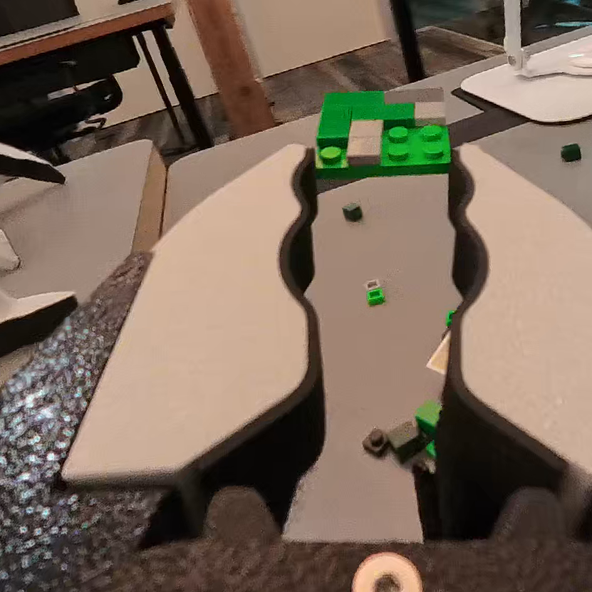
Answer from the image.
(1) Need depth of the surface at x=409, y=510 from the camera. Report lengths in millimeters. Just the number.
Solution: 195
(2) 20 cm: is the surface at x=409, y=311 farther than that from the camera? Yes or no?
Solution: yes
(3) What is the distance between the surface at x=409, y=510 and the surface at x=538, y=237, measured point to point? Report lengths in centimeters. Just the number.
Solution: 12.8
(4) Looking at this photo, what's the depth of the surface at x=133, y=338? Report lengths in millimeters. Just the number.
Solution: 85
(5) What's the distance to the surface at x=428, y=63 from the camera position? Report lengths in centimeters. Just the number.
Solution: 295.0
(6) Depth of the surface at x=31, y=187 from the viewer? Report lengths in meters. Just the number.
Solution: 0.521
